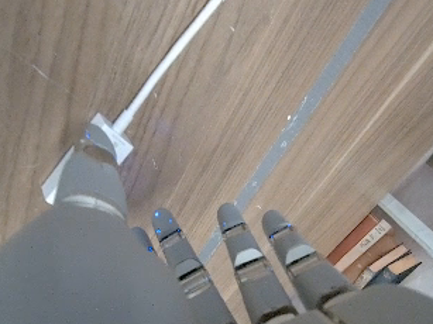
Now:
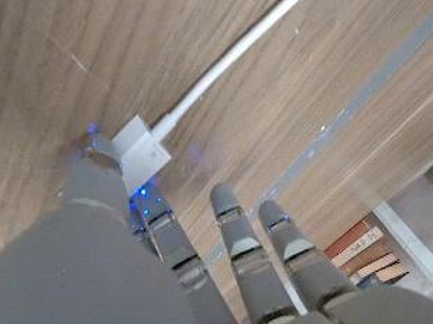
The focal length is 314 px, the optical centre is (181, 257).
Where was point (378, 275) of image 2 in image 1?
[391, 268]
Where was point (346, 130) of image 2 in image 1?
[316, 118]
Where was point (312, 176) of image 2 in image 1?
[293, 167]
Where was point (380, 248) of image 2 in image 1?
[389, 241]
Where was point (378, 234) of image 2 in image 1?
[386, 227]
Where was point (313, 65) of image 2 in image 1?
[259, 58]
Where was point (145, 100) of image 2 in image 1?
[104, 99]
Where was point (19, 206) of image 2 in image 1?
[9, 199]
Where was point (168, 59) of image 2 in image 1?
[117, 63]
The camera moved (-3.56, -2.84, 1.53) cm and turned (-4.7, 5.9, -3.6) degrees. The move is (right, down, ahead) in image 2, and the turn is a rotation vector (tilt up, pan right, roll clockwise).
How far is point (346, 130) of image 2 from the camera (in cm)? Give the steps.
Match in image 1: (316, 118)
Lens distortion: small, but non-square pixels can throw off triangulation
Depth by eye ≈ 23.8 cm
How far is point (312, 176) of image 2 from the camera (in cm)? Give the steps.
Match in image 1: (293, 167)
Lens distortion: small, but non-square pixels can throw off triangulation
Depth by eye ≈ 27.0 cm
